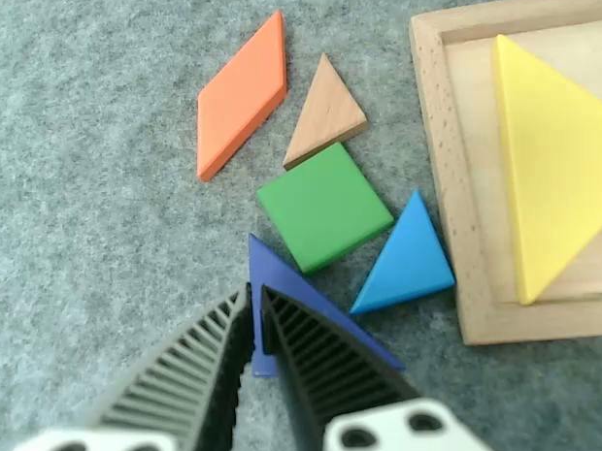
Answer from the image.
I need to know: is the point at (48, 301) over 7cm from the camera? True or false?
True.
distance the point at (458, 51) and the point at (48, 301)
I need it in centimeters. Number only.
17.3
What's the distance from my viewpoint to the point at (376, 80)? I need it in centimeters. Number only.
17.0
Give the depth of the point at (453, 313) relative to the camera. I need it in centimeters. Number only.
14.6
